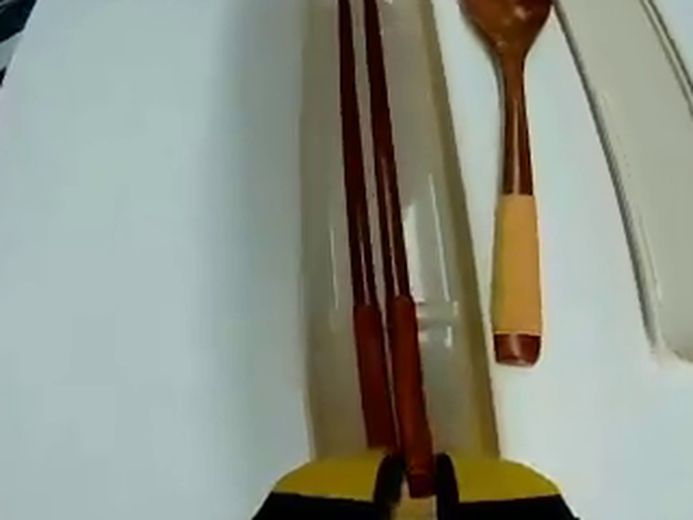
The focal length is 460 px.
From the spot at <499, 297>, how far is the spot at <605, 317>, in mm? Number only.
40
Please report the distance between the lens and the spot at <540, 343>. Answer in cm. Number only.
13.4
